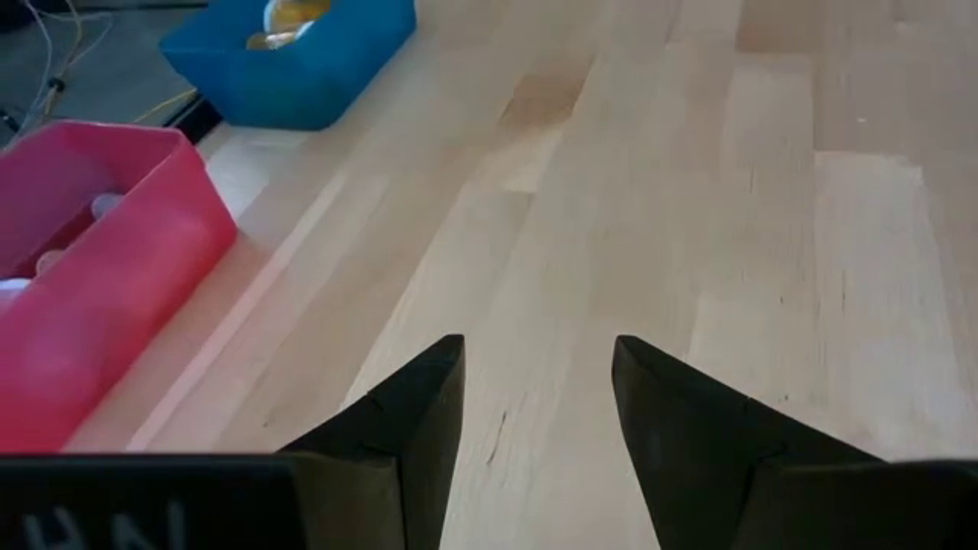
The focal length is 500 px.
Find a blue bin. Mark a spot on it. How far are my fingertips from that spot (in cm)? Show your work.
Where the fingertips would meet: pixel (539, 368), depth ≈ 11.0 cm
Blue bin: pixel (306, 61), depth ≈ 33.3 cm
Forward = object depth − fingertip depth = 33.3 − 11.0 = 22.3 cm
Right of the fingertips ≈ -13.7 cm
Down from the fingertips ≈ -16.8 cm
Straight-line distance = √(forward² + right² + down²) = √(22.3² + (-13.7)² + (-16.8)²) = 31.1 cm
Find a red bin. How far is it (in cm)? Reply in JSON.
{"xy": [92, 291], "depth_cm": 23.4}
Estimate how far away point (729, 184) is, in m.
0.273
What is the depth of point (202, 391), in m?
0.245
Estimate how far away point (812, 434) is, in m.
0.065
